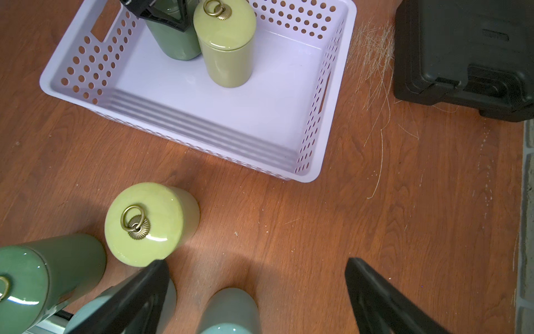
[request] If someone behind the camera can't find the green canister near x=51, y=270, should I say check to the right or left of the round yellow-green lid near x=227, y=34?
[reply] Left
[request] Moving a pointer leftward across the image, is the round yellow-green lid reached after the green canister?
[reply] No
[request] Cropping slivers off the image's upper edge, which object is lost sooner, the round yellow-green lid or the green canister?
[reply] The round yellow-green lid
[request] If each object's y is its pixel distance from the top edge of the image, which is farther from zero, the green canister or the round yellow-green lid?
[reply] The green canister
